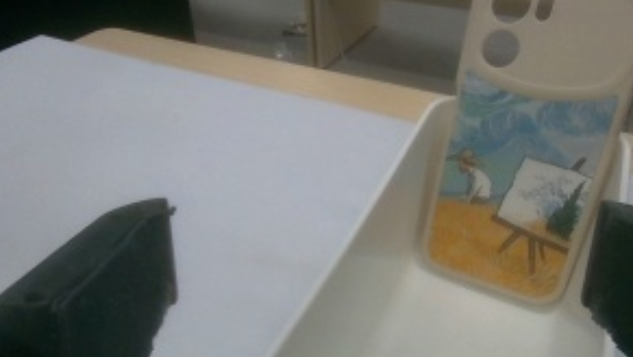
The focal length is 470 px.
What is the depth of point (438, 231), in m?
0.275
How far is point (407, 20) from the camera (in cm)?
236.3
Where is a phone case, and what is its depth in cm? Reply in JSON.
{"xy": [564, 18], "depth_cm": 21.9}
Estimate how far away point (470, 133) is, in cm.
25.2
